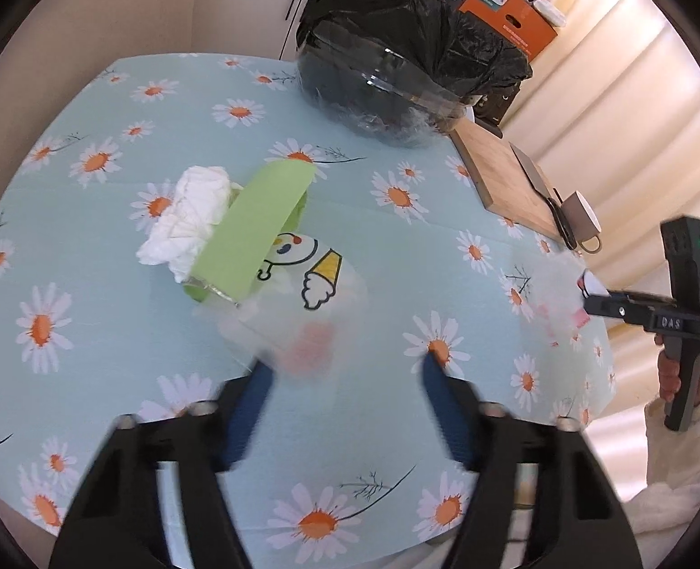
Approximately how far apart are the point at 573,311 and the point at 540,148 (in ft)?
2.700

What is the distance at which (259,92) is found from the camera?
0.883 feet

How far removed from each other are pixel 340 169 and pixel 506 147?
0.455 meters

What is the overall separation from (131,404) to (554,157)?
1223 millimetres

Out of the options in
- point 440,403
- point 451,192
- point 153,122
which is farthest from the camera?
point 451,192

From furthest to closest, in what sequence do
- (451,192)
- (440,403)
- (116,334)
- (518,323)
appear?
(451,192) → (518,323) → (116,334) → (440,403)

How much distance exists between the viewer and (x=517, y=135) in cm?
89.9

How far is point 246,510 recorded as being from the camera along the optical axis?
0.376ft

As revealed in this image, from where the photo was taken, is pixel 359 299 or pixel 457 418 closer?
pixel 457 418

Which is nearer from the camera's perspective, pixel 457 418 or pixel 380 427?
pixel 457 418

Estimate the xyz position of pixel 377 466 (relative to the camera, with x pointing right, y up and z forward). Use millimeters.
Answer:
(19, -121, 156)

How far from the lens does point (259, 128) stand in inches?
9.48

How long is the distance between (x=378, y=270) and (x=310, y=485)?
16.6 centimetres

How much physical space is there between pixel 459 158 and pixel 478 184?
62 millimetres

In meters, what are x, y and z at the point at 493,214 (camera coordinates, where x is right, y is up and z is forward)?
(0.200, 0.097, 0.342)

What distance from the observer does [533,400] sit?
236mm

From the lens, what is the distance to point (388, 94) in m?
0.234

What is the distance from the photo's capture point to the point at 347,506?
0.448 feet

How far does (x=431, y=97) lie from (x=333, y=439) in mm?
310

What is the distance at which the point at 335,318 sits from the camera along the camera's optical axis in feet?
0.623

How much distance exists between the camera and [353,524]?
0.432 ft

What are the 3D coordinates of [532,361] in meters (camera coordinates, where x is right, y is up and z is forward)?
(0.207, -0.087, 0.258)

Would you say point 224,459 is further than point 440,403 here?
No
